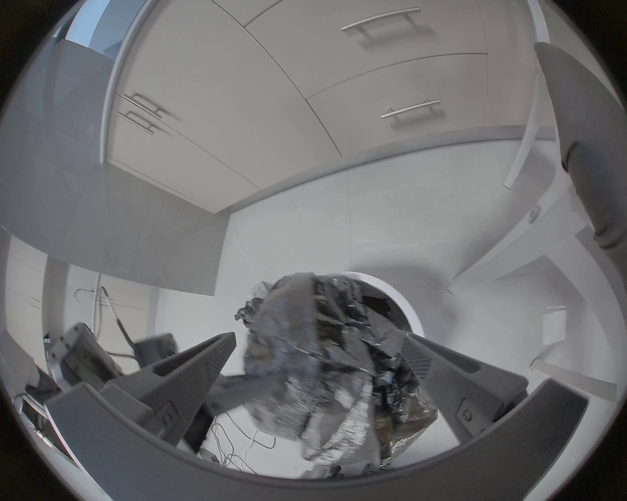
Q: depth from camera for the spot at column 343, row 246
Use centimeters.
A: The depth is 53.6 centimeters.
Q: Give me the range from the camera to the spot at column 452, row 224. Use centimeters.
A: The spot at column 452, row 224 sits about 37.4 centimeters away.
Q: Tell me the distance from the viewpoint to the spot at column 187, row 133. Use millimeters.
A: About 375 millimeters.
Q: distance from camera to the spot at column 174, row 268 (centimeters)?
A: Estimated at 66.7 centimeters.
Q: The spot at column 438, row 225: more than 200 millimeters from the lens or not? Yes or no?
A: Yes.
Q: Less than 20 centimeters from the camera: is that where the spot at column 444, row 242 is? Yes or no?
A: No.
